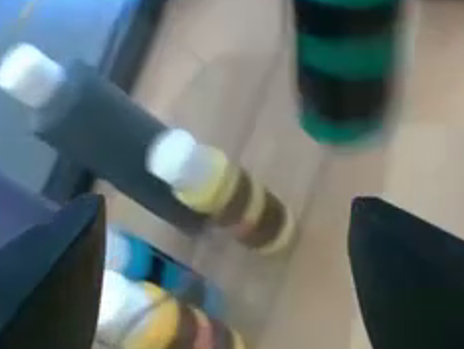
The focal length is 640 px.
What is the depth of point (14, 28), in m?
2.789
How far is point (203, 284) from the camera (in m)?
0.368
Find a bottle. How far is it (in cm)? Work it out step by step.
Location: (211, 183)
Edges: (204, 213), (241, 168)
Size in pixels = √((241 - 204)² + (213 - 168)²) = 58 px
Actual size ≈ 3.0 cm
Distance from the camera = focal length × actual size / size in pixels = 640 × 3.0 / 58 = 33.1 cm
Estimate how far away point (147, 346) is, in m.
0.303
